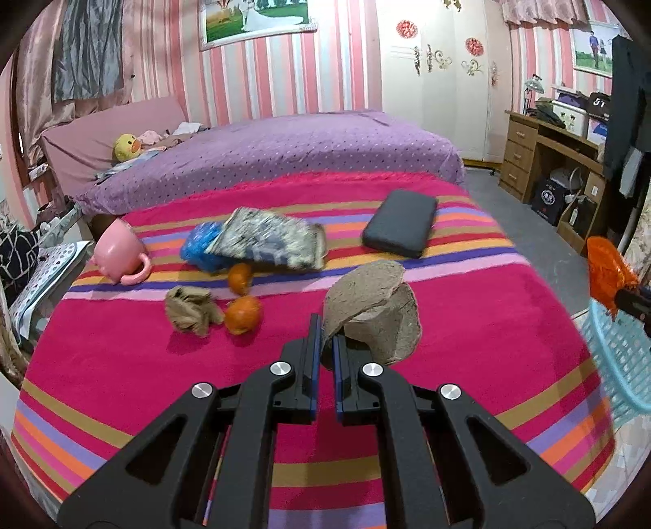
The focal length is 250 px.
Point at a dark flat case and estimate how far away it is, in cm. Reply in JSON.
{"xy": [400, 228], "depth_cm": 30.7}
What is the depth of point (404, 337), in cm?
11.7
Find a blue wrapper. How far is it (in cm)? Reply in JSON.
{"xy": [201, 244], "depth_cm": 25.1}
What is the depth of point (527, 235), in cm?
120.4
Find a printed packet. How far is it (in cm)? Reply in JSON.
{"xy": [268, 242], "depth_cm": 26.5}
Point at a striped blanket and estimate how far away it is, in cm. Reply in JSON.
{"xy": [468, 326], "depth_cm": 19.9}
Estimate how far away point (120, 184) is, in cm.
93.1
